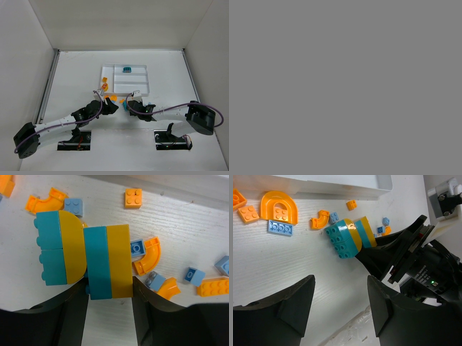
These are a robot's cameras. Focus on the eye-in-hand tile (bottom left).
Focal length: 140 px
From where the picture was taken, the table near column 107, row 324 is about 6.4 inches away.
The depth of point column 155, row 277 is 5.5 inches.
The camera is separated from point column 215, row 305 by 1.3 inches.
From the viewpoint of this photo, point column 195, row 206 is 5.7 inches away.
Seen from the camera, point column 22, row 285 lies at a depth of 6.2 inches.
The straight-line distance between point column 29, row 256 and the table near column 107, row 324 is 4.6 inches.
